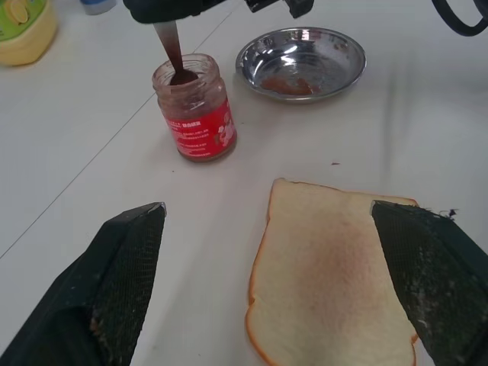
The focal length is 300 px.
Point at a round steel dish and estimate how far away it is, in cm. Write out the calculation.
Position in the image: (302, 63)
Edges: (235, 64), (365, 64)
Apparent size = 365 - 235 = 130 px
Physical size ≈ 13.7 cm
Depth = focal length × physical size / apparent size = 300 × 13.7 / 130 = 31.6 cm
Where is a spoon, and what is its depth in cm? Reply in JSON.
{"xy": [173, 54], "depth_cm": 21.2}
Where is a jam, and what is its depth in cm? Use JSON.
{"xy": [195, 110], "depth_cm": 22.5}
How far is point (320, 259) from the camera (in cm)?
18.9
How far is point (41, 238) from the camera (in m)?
0.24
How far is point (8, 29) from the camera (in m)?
0.39
